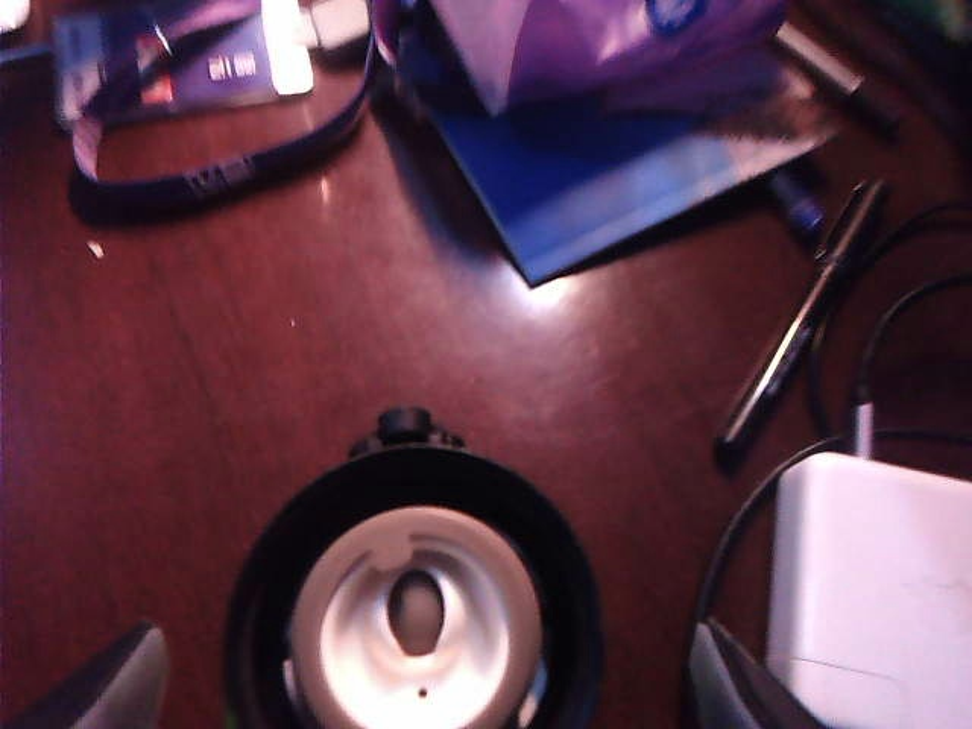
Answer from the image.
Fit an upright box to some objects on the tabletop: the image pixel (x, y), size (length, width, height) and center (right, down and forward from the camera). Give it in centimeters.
- blue booklet: [562, 184], [14.3, 9.0, 1.7], [6.1, -9.9, 29.2] cm

